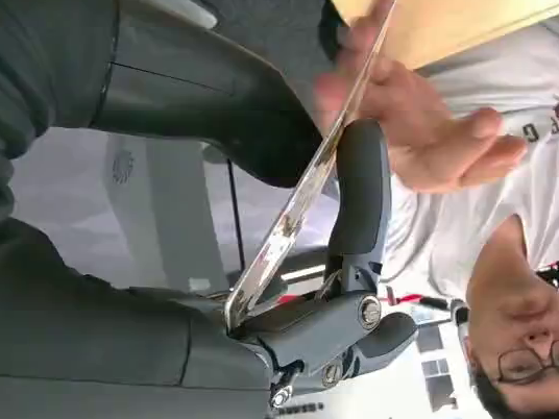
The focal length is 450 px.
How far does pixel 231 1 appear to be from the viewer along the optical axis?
140.7 cm

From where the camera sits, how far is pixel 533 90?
2.253ft

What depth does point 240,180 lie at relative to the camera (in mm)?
2866

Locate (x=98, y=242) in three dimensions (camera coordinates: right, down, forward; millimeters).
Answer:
(-1397, 257, 3649)

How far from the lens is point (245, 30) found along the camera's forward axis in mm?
1551

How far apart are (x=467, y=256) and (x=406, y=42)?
388 millimetres

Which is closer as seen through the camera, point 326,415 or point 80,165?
point 80,165

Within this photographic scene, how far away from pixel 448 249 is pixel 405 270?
79 mm

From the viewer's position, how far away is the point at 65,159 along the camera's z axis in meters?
2.248

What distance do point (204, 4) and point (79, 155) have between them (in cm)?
115.8

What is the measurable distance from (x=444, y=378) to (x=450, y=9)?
17.292 ft

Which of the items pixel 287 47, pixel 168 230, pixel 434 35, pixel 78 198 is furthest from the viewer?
pixel 78 198

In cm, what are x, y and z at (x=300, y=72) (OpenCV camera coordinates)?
(9.0, -55.8, 183.8)

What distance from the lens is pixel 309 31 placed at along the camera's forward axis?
5.176 feet

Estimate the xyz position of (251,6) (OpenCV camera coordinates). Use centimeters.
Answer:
(-8.4, -63.8, 143.3)

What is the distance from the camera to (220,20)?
1488mm

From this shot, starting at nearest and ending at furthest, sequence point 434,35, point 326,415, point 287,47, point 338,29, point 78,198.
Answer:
point 434,35 < point 338,29 < point 287,47 < point 78,198 < point 326,415

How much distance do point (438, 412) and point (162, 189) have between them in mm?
4820

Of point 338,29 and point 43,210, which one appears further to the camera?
point 43,210

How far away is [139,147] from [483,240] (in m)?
0.889

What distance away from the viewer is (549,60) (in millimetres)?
678

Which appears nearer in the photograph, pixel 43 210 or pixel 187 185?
pixel 187 185

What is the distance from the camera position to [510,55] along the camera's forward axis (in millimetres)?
662
